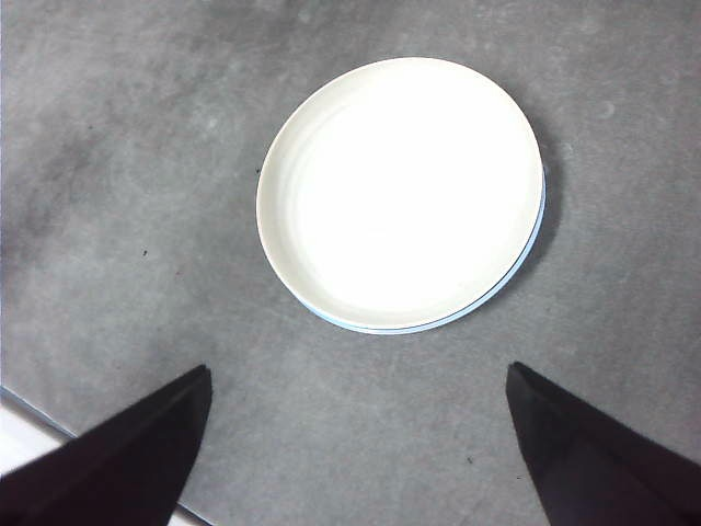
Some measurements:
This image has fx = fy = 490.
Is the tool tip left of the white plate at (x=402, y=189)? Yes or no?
yes

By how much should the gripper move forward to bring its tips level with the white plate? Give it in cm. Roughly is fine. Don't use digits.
twenty-seven centimetres

